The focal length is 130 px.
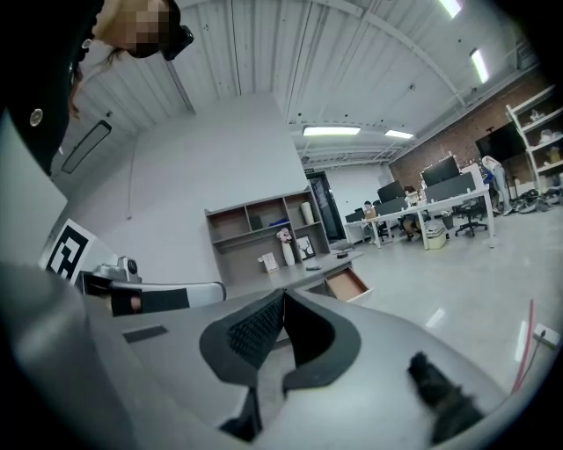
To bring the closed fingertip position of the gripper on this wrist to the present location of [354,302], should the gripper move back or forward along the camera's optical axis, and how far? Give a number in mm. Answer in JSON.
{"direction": "forward", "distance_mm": 456}

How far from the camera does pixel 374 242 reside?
3343mm

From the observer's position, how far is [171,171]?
1055mm

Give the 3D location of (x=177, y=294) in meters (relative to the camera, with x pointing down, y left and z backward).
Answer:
(0.058, 0.090, -0.087)

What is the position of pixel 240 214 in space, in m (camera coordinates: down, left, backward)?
(-0.093, 0.372, -1.094)

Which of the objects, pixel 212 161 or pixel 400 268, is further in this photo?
pixel 400 268

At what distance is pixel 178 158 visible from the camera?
1082mm

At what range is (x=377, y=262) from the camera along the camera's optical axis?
2106 mm

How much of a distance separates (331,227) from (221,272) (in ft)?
13.661

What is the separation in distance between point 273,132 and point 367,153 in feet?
13.312

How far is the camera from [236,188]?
3.697 ft

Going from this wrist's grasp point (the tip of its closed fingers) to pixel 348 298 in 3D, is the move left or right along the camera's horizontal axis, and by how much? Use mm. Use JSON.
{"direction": "right", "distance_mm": 362}

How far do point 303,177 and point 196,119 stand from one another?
148.4cm

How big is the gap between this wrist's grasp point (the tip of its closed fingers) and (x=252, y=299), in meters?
0.025

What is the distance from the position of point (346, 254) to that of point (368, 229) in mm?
3336

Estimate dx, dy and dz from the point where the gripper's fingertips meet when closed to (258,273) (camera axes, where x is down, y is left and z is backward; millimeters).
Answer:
(344, 210, -944)

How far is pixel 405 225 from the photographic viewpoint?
239.7 centimetres

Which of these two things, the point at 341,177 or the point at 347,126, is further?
the point at 341,177

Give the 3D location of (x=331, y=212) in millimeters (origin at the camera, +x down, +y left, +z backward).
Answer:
(-457, -1574, -4323)

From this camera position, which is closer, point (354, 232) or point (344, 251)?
point (344, 251)

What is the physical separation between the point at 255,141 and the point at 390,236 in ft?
12.372

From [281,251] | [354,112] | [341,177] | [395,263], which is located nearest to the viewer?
[281,251]

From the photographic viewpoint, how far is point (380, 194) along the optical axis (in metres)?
2.515

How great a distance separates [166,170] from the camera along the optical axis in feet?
3.438

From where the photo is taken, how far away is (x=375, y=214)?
268.8cm

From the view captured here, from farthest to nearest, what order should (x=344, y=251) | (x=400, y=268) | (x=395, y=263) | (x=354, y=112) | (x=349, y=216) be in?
(x=349, y=216)
(x=354, y=112)
(x=395, y=263)
(x=400, y=268)
(x=344, y=251)

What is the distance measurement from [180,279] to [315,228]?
1.286 metres
